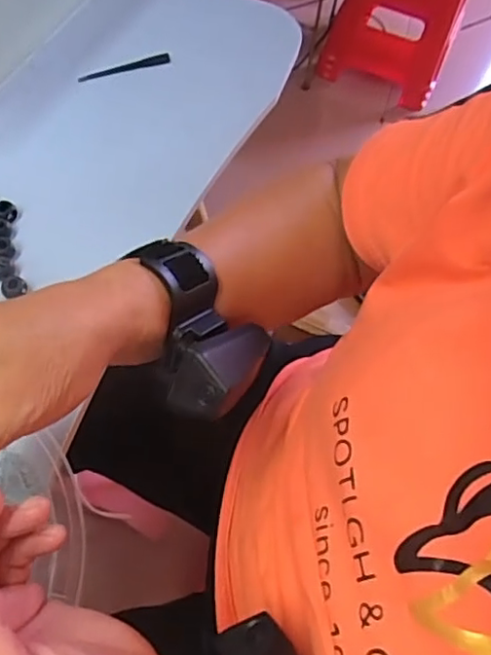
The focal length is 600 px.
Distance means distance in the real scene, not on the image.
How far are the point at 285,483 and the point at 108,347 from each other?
135 millimetres

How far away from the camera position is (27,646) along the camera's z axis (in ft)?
0.70

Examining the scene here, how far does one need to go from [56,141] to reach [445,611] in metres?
0.47

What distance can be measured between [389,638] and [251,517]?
0.15 metres

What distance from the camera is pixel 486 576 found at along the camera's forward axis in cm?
20.4

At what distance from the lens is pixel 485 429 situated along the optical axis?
228 millimetres

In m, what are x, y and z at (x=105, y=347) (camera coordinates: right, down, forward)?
(-0.065, 0.009, 0.267)

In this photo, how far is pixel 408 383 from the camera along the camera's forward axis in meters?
0.26

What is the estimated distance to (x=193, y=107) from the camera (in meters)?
0.56

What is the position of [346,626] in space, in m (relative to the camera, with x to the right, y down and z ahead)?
(0.039, 0.120, 0.244)

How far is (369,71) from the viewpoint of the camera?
5.191ft

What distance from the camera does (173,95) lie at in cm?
55.5

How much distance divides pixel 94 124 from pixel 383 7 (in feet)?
3.78

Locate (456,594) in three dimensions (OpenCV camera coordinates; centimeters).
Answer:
(6.9, 8.9, 20.8)

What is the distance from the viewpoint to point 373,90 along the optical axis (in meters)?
1.60

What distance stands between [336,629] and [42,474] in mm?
195

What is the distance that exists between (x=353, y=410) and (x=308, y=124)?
1.45 m

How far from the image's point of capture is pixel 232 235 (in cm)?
34.4
